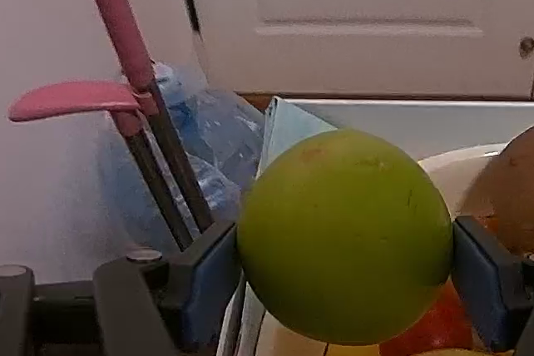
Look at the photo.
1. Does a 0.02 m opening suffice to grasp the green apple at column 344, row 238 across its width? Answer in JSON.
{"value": false}
